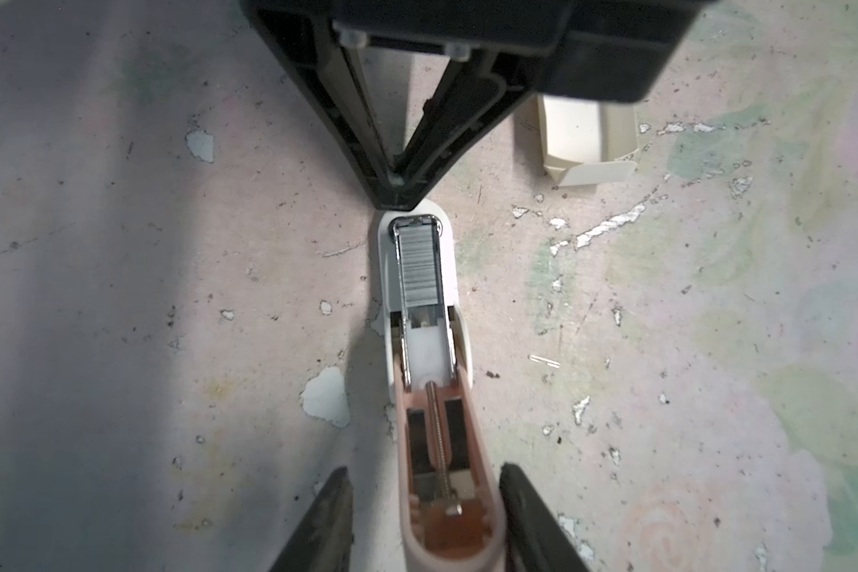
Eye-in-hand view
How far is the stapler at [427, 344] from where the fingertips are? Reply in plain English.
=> The gap from the gripper tips to the stapler at [427, 344] is around 4.6 cm.
